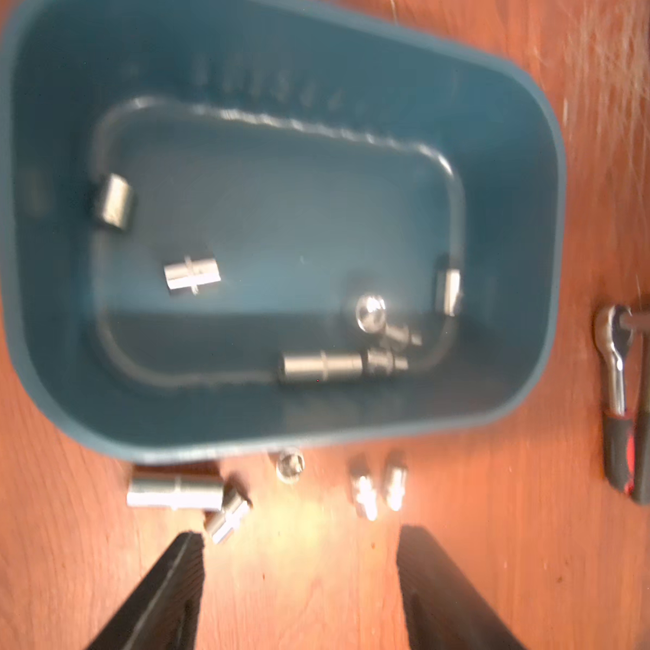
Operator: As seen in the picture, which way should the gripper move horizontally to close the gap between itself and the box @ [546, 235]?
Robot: Right
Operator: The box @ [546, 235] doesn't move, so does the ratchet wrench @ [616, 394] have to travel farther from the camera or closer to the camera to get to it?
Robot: Closer
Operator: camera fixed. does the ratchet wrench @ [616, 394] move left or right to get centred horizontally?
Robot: Left
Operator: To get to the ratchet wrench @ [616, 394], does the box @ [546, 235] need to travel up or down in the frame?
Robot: Down
